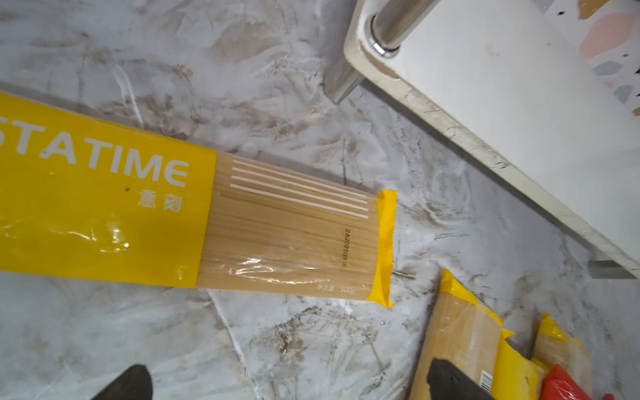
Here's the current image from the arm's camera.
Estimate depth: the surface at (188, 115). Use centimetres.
Maybe 19.6 centimetres.
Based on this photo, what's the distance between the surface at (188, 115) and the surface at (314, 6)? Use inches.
Straight line: 6.4 inches.
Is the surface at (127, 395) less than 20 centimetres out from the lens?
Yes.
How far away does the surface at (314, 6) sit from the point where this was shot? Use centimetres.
The depth is 27.5 centimetres.
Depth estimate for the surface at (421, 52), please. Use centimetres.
It's roughly 22.8 centimetres from the lens.
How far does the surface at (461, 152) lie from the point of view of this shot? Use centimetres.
Somewhere near 34.1 centimetres.
